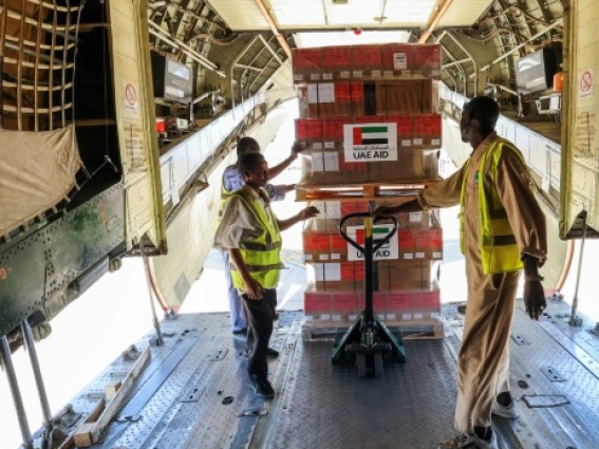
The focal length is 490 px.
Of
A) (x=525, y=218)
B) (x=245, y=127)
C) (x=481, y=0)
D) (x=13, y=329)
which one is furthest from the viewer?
(x=245, y=127)

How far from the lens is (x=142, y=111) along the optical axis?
6.18 meters

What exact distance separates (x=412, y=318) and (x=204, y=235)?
7319 mm

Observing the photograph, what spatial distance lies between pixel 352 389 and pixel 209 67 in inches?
397

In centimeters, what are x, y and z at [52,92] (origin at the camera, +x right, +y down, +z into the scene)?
(-231, -126, 508)

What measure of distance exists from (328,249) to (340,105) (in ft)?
5.29

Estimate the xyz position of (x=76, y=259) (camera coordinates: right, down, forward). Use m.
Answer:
(-2.08, 0.33, 5.09)

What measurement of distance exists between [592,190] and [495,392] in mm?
3044

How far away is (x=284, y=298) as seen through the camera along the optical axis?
648 inches

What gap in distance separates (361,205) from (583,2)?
138 inches

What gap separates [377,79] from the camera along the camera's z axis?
497cm

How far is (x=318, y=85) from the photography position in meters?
5.15

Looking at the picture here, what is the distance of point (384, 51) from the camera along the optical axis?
194 inches

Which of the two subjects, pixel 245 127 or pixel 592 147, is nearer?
pixel 592 147

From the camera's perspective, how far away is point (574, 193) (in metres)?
5.76

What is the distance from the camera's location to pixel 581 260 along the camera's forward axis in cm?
553

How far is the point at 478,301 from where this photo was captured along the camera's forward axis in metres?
3.27

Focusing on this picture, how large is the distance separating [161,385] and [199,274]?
22.5ft

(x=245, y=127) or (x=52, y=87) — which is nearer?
(x=52, y=87)

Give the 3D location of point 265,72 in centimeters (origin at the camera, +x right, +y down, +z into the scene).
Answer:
(-99, -472, 1547)

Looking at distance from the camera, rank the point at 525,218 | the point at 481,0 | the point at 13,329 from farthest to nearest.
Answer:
the point at 481,0 → the point at 13,329 → the point at 525,218

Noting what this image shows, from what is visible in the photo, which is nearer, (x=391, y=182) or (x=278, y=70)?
(x=391, y=182)

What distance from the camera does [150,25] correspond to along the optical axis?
28.5ft
